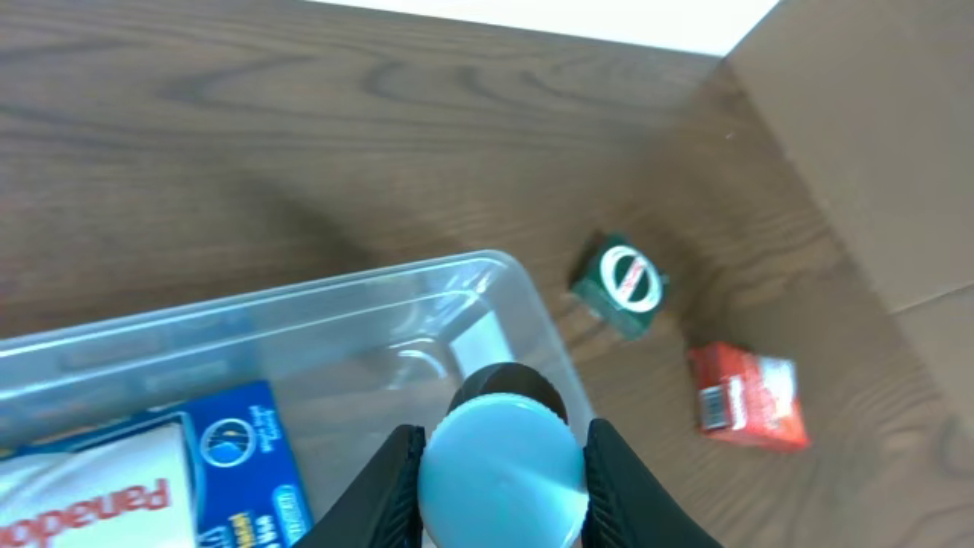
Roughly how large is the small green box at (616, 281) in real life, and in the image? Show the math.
Actual size: about 6.5 cm
Edges: (590, 259), (655, 313)
Size in the image = sqrt((655 - 590)^2 + (313 - 259)^2) = 85 px
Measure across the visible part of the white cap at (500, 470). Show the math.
Actual size: about 2.8 cm
Edges: (420, 470), (583, 470)
Size in the image = 583 - 420 = 163 px
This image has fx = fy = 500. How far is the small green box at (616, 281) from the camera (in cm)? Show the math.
Distance = focal length * actual size / size in the image = 500 * 6.5 / 85 = 38.2 cm
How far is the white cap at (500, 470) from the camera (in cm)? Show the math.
Distance = focal length * actual size / size in the image = 500 * 2.8 / 163 = 8.6 cm
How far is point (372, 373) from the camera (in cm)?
29.1
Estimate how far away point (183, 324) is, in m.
0.177
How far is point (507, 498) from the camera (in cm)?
8.1
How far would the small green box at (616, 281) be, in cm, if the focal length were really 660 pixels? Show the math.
Distance = focal length * actual size / size in the image = 660 * 6.5 / 85 = 50.5 cm
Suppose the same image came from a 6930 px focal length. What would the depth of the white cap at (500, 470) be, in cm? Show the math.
Distance = focal length * actual size / size in the image = 6930 * 2.8 / 163 = 119.0 cm
